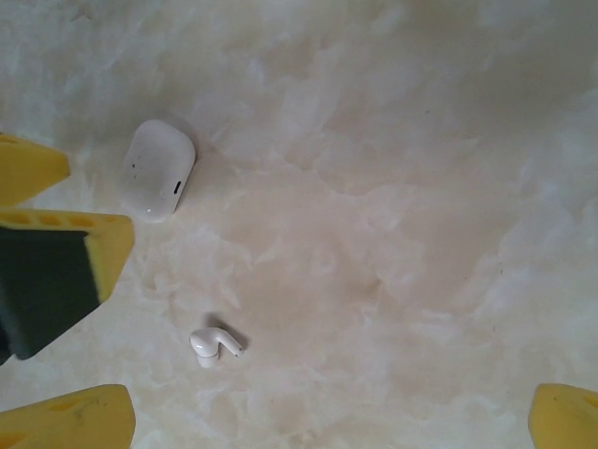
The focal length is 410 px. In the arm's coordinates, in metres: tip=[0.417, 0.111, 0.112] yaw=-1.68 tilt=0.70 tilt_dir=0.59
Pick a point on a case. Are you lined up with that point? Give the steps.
Case: at (157, 168)
Where the gripper would land if it went straight down: (436, 343)
Offset right in the picture ~ -0.161 m
Offset up in the picture ~ 0.096 m
Picture right, in the arm's axes = (cos(yaw), sin(yaw)) = (cos(-1.68), sin(-1.68)) = (-0.109, -0.994)
Picture up, in the arm's axes = (-sin(yaw), cos(yaw)) = (0.994, -0.109)
Move = offset right * picture right + offset up * picture up = -0.161 * (-0.109, -0.994) + 0.096 * (0.994, -0.109) = (0.113, 0.150) m
New position = tip + move = (0.417, 0.111) + (0.113, 0.150) = (0.530, 0.261) m
Length of the move = sqrt(0.113**2 + 0.150**2) = 0.188 m
Lined up (within 0.02 m)? 0.188 >= 0.02, so no
